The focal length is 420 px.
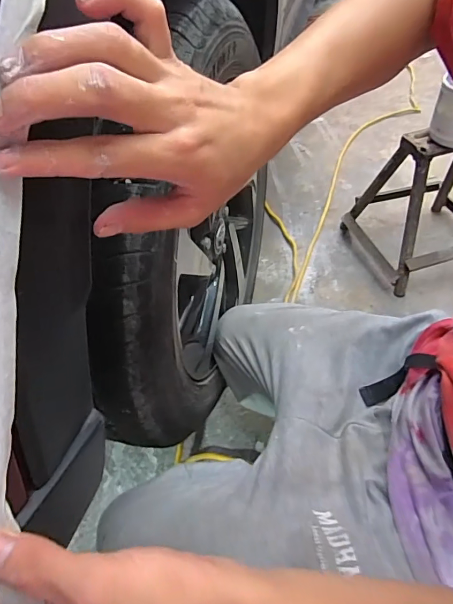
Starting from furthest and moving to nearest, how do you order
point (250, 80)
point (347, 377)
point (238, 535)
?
1. point (347, 377)
2. point (238, 535)
3. point (250, 80)

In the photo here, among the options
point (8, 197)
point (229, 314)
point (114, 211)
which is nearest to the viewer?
point (8, 197)

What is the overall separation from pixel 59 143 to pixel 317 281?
2.860ft

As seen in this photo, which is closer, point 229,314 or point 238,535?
point 238,535

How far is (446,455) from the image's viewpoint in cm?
42.2

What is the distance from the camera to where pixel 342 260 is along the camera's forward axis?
1051 millimetres

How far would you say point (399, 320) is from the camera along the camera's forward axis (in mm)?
574

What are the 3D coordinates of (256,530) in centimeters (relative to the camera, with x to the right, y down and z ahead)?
(2.8, 21.9, 41.8)

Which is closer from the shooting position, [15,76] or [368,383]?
[15,76]

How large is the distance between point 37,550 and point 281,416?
35.9 cm

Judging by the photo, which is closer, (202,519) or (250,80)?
(250,80)

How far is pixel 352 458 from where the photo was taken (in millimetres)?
474

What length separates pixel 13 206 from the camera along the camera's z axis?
19.6 centimetres

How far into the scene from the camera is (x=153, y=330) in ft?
1.42

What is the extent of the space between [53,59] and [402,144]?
0.83 metres

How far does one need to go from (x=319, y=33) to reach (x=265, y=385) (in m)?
0.46

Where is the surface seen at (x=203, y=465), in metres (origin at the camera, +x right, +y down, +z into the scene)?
(-0.031, 0.211, 0.559)

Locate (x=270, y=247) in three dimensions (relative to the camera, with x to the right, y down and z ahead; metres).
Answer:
(0.115, -0.145, 1.097)

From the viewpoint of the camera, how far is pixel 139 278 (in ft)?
1.31

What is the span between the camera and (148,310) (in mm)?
414

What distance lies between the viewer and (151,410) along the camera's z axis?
18.96 inches

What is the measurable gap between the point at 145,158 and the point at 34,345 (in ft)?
0.79

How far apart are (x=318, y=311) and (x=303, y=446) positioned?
23.2 cm
